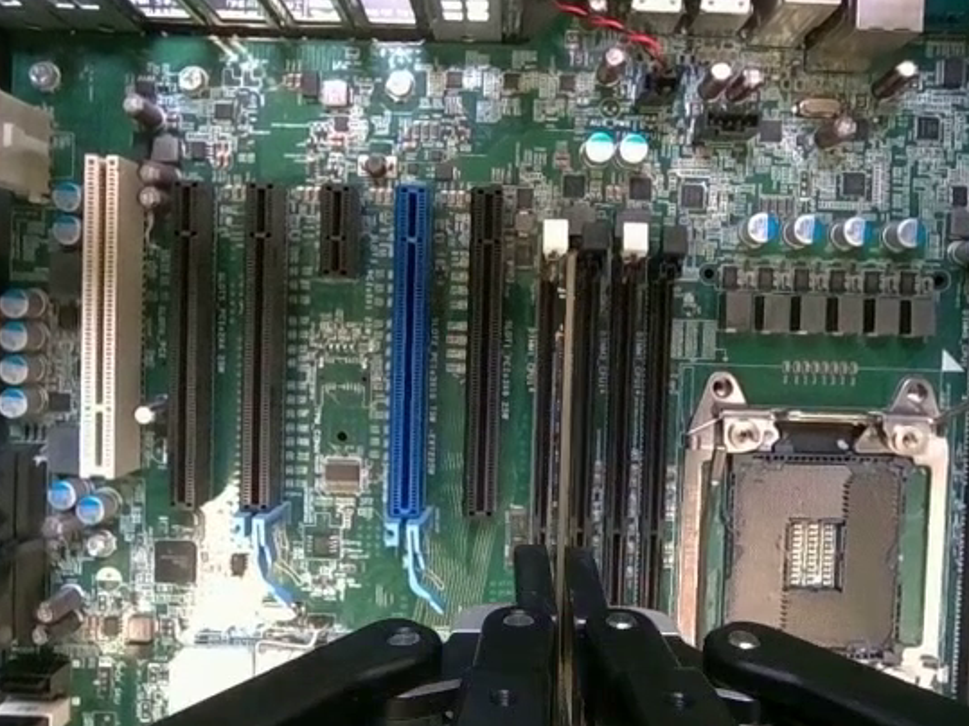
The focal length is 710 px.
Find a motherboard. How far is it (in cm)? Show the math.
Location: (452, 306)
Edges: (16, 394), (967, 377)
Span in the image = √((967 - 16)² + (394 - 377)²) = 951 px
Actual span ≈ 26.6 cm
Distance = focal length × actual span / span in the image = 710 × 26.6 / 951 = 19.9 cm
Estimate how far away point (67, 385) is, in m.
0.200
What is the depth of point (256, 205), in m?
0.190
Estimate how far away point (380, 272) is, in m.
0.201
